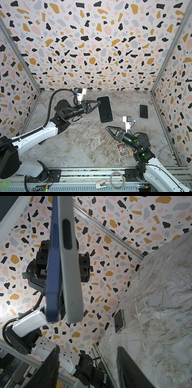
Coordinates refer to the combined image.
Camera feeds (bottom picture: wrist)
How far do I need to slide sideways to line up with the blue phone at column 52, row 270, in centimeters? Left: 2.2 cm.
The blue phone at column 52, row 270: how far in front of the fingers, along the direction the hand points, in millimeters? 6 mm.
